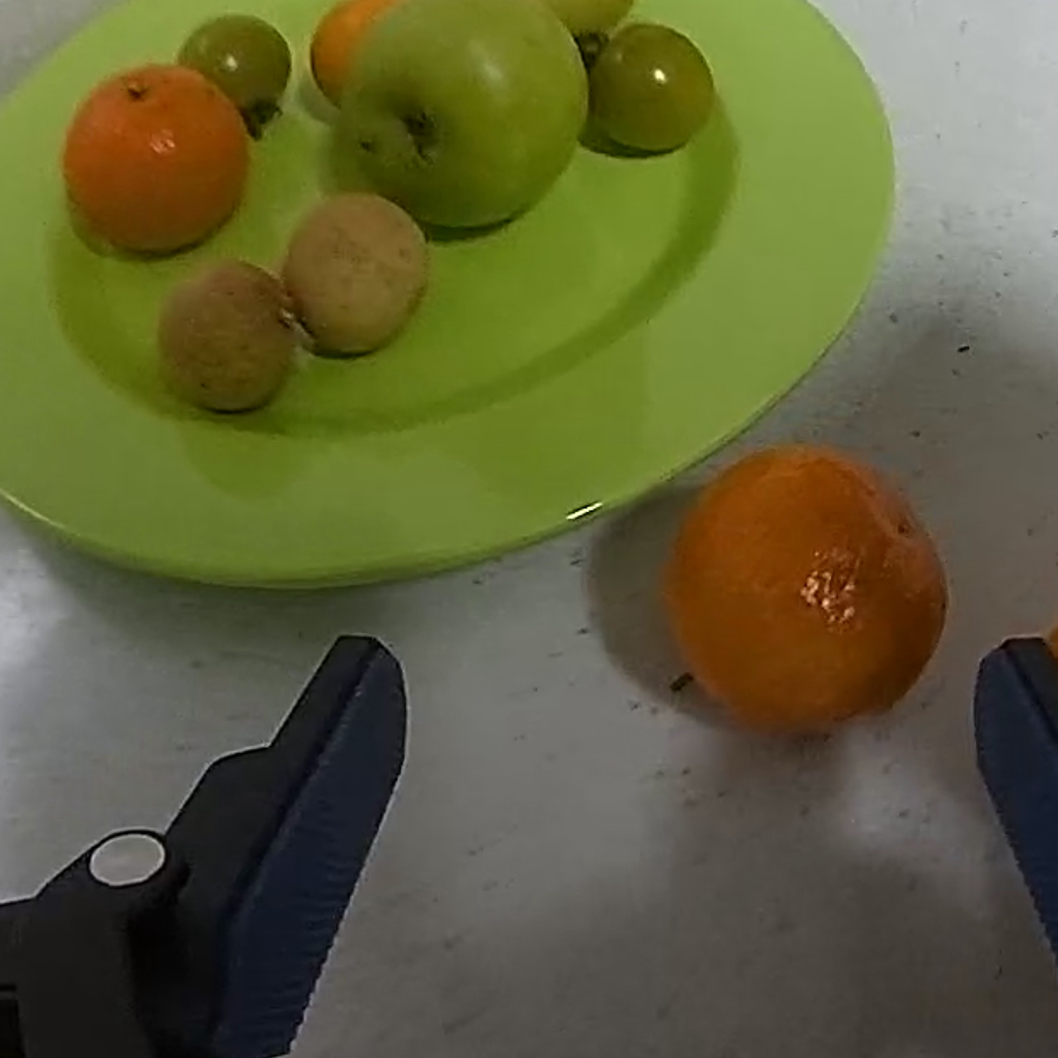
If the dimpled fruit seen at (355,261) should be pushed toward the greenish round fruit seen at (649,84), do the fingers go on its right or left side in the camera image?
left

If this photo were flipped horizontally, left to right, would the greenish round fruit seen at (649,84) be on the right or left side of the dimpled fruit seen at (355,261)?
left

